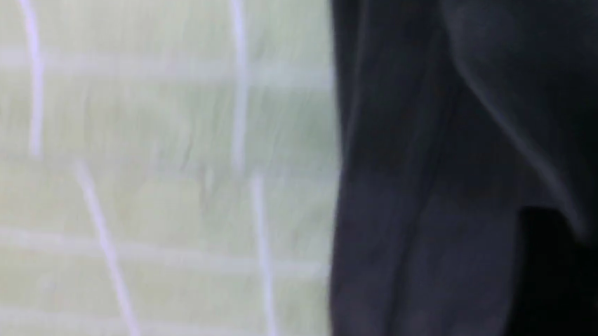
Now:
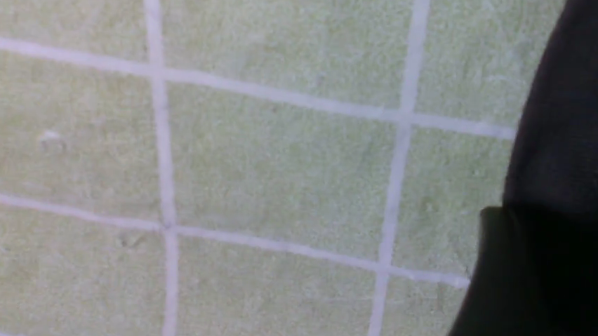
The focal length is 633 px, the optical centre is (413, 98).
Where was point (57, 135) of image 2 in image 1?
[48, 282]
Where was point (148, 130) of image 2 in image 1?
[107, 277]
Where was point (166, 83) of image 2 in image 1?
[114, 253]
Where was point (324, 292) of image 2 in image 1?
out of view
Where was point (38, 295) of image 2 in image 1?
out of view
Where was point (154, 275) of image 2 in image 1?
out of view
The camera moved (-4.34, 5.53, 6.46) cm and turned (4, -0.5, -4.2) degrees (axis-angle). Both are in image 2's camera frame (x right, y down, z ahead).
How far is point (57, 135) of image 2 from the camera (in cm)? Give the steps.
In image 1: (48, 282)
Lens distortion: small
With the camera's turn undone = (48, 282) rotated by (-4, 0.5, 4.2) degrees = (33, 302)
Parallax in y = 302 - 135 = 167 px
Pixels from centre = 302 - 98 = 204 px
Depth = (focal length * move down - pixels from centre * move ahead) / parallax = (633 * 5.53 - 204 * 6.46) / 167 = (3500.49 - 1317.84) / 167 = 2182.65 / 167 = 13.1 cm
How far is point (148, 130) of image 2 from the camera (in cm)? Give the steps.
In image 1: (107, 277)
Lens distortion: small
With the camera's turn undone = (107, 277) rotated by (-4, 0.5, 4.2) degrees = (93, 301)
Parallax in y = 301 - 130 = 171 px
Pixels from centre = 301 - 98 = 203 px
Depth = (focal length * move down - pixels from centre * move ahead) / parallax = (633 * 5.53 - 203 * 6.46) / 171 = (3500.49 - 1311.38) / 171 = 2189.11 / 171 = 12.8 cm
